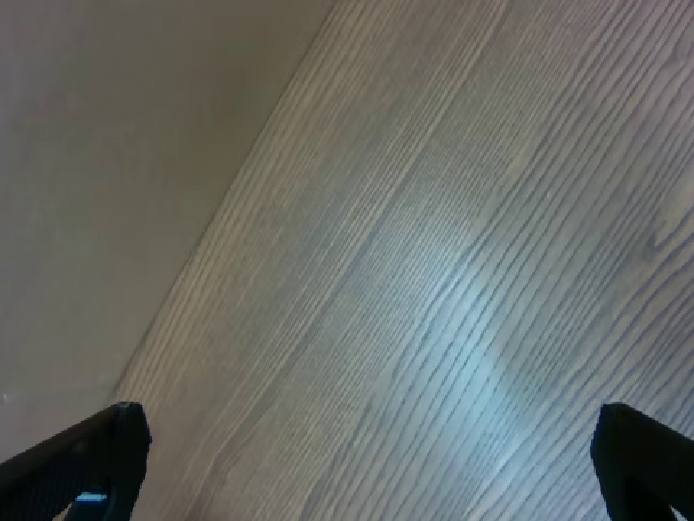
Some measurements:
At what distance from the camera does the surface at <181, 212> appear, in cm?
Roughly 47.9 cm from the viewpoint.
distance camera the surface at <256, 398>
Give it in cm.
It's 47.4 cm away.
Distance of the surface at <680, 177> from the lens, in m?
Its depth is about 0.351 m.
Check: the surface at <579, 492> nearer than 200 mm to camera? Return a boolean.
False
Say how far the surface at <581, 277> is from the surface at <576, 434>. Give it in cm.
Approximately 12.5 cm.
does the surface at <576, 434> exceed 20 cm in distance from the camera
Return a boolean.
True
